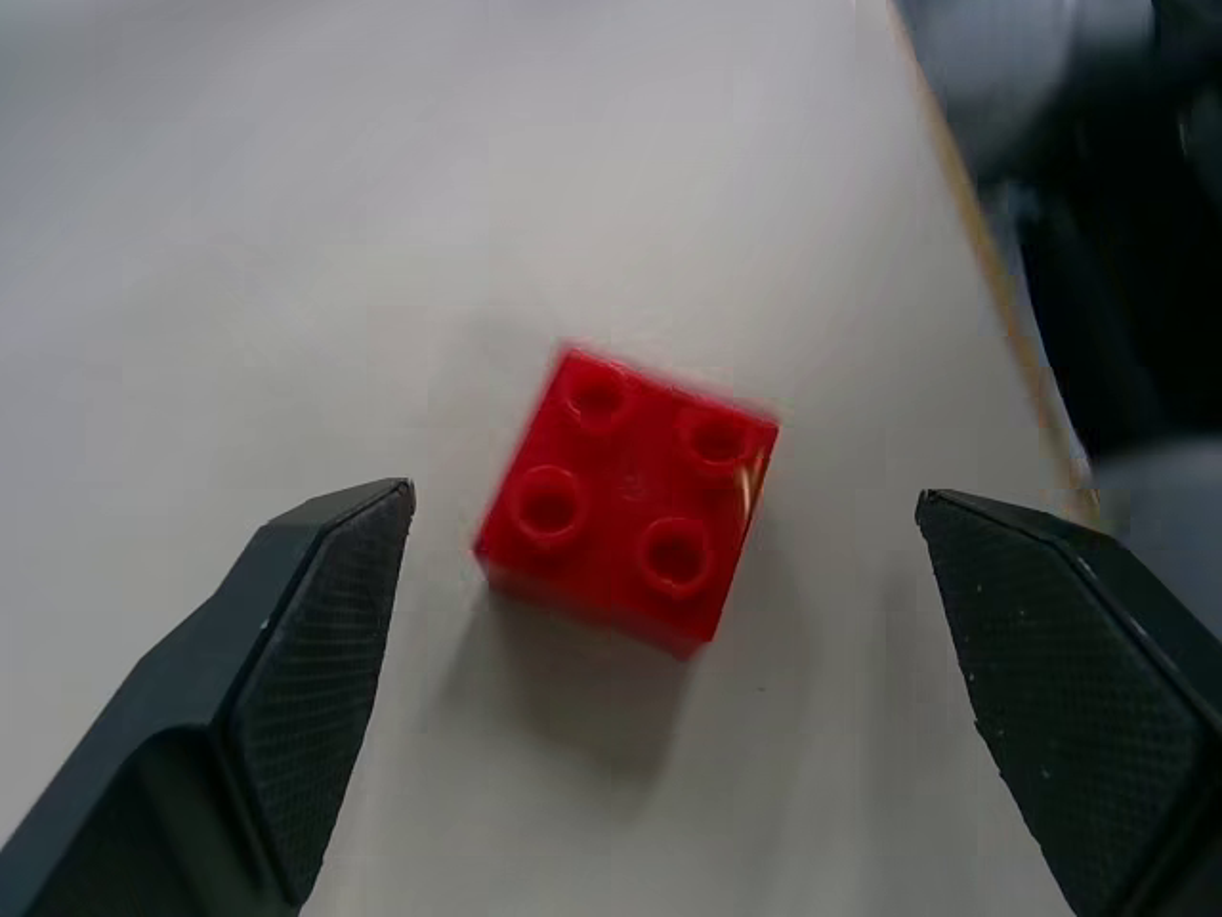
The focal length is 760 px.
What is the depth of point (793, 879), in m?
0.10
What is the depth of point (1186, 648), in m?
0.06
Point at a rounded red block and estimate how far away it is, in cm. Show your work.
Location: (617, 520)
Edges: (513, 460), (741, 543)
Size in the image = sqrt((741 - 513)^2 + (543 - 460)^2) = 243 px
True size: about 3.2 cm
Distance from the camera = focal length * true size / size in the image = 760 * 3.2 / 243 = 10.0 cm
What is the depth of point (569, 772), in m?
0.11
